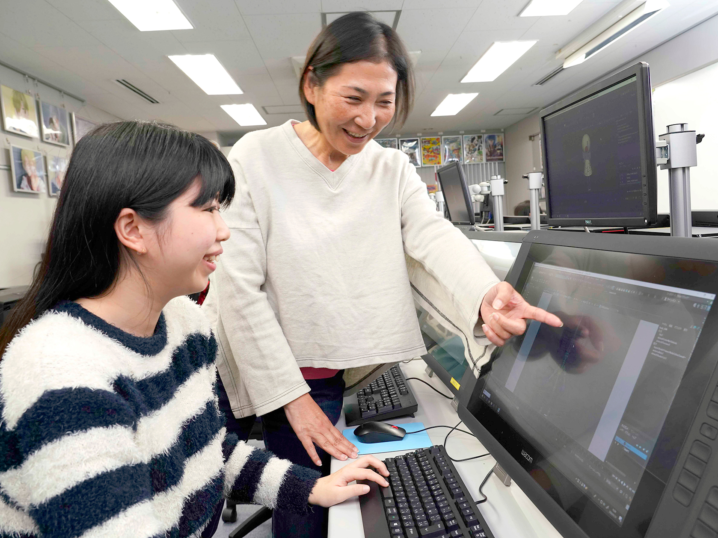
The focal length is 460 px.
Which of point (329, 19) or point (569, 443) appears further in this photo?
point (329, 19)

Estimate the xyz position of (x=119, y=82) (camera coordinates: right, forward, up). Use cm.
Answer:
(-259, 500, 201)

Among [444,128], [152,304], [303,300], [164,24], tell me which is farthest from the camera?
[444,128]

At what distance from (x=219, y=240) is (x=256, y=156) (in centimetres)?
35

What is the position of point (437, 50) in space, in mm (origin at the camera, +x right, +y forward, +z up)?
(778, 4613, 2178)

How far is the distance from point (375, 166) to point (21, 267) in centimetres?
499

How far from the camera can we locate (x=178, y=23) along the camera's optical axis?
3695 mm

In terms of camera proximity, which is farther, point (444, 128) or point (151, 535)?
point (444, 128)

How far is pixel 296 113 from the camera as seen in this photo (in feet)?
22.4

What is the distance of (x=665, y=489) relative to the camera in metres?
0.40

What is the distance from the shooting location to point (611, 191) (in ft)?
3.14

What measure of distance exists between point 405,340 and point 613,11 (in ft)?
14.5

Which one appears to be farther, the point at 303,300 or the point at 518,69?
the point at 518,69

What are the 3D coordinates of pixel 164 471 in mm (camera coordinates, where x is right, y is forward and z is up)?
(-274, 652, -286)

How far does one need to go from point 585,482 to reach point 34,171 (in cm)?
579

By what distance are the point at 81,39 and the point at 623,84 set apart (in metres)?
4.46

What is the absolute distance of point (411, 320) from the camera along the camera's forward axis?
1.03 m

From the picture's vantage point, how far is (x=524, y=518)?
668 millimetres

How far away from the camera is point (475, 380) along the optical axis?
847mm

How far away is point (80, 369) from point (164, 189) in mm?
251

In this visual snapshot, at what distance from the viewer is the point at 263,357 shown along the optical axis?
93 cm

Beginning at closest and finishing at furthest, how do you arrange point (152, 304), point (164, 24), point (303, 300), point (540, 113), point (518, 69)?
point (152, 304), point (303, 300), point (540, 113), point (164, 24), point (518, 69)

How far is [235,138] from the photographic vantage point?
319 inches
